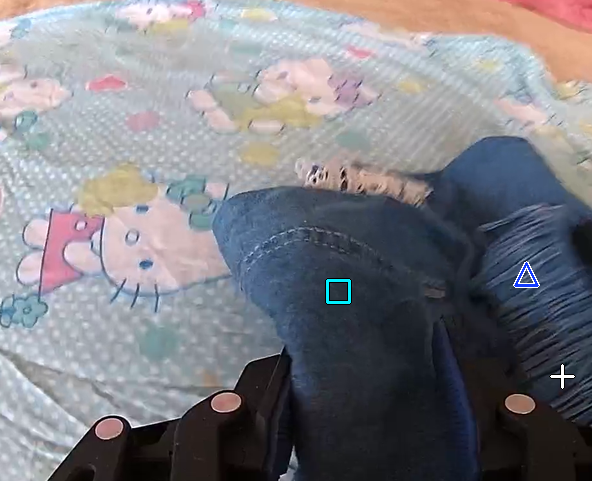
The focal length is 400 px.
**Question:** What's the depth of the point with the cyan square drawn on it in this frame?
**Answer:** 4.8 inches

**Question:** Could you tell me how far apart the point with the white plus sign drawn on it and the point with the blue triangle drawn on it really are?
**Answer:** 1.6 inches

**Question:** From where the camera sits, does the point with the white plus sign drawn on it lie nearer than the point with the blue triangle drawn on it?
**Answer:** Yep

